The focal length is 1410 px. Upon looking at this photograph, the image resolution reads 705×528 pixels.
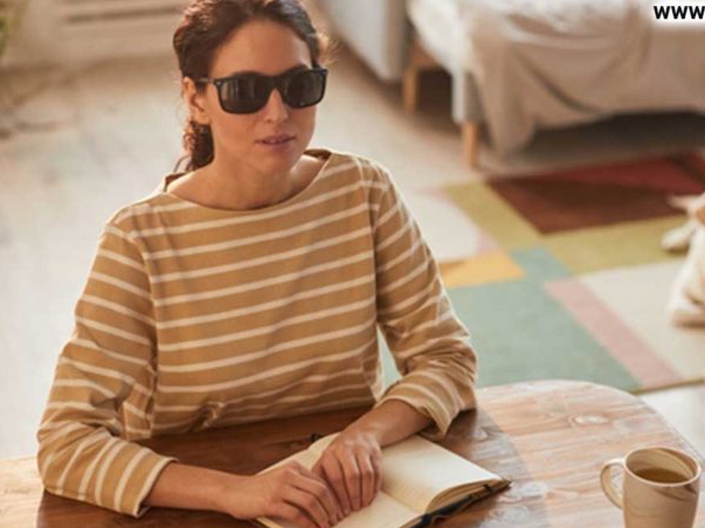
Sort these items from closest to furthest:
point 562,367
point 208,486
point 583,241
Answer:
point 208,486 → point 562,367 → point 583,241

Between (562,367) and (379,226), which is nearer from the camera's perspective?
(379,226)

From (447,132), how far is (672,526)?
3177 mm

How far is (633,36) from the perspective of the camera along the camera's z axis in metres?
3.98

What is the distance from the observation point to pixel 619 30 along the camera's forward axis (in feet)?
13.0

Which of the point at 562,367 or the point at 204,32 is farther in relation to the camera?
the point at 562,367

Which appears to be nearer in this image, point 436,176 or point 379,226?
point 379,226

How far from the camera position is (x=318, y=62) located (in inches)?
64.6

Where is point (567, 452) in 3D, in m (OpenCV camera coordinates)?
(0.24, 0.21, 1.55)

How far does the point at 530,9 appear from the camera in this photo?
3978 millimetres

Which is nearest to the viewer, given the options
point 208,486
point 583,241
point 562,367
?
point 208,486

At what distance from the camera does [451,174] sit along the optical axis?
412 cm

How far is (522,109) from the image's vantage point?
4.03 metres

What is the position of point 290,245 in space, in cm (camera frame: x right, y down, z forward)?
(-7, -2, 162)

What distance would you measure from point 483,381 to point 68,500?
1.63 meters

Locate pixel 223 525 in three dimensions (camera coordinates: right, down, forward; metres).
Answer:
(-0.13, 0.26, 1.43)

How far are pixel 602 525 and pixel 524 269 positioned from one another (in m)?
2.12

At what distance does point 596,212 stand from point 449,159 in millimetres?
579

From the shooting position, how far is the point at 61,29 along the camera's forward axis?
17.1 feet

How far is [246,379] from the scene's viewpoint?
5.32 feet

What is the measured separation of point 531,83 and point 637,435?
2510 mm

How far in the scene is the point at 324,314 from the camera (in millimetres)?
1641

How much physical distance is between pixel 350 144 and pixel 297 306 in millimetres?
2781
